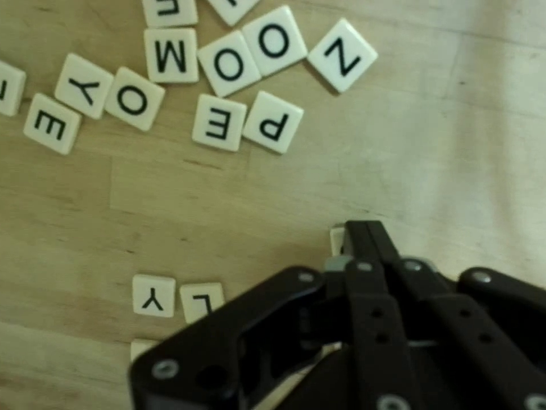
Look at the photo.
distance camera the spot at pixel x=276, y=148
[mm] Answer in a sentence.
Looking through the camera, the spot at pixel x=276, y=148 is about 163 millimetres away.
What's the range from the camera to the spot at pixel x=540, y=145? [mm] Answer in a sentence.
Looking through the camera, the spot at pixel x=540, y=145 is about 157 millimetres away.
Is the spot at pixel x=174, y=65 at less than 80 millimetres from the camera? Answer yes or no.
No
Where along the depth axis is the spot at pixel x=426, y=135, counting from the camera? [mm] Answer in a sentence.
The camera depth at the spot at pixel x=426, y=135 is 159 millimetres.
